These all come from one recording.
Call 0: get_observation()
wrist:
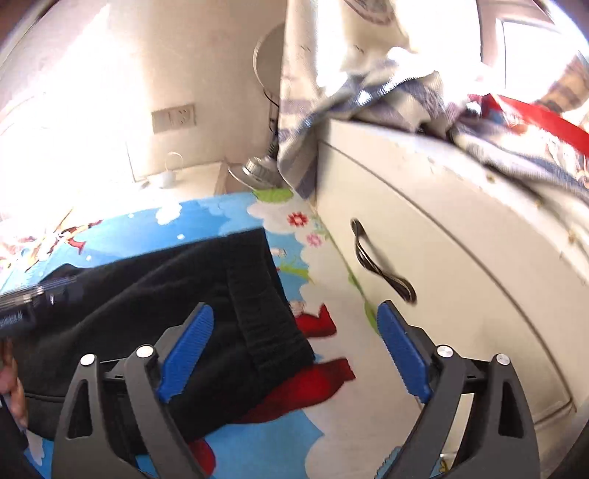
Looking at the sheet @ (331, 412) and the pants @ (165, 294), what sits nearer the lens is the sheet.
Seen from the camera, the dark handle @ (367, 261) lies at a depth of 21.0 centimeters.
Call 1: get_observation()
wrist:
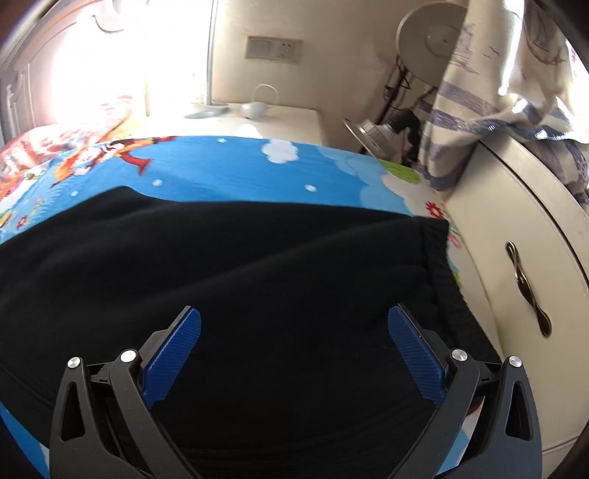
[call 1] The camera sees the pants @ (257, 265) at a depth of 17.0 centimeters.
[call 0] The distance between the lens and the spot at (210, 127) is 70.3 centimeters.
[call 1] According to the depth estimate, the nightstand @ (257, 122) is 51.5 centimeters from the camera.
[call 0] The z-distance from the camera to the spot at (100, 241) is 33.4 centimeters.
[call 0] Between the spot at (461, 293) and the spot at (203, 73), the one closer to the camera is the spot at (461, 293).
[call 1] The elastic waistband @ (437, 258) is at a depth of 17.3 centimeters.
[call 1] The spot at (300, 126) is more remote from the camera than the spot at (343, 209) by 32.0 centimeters.
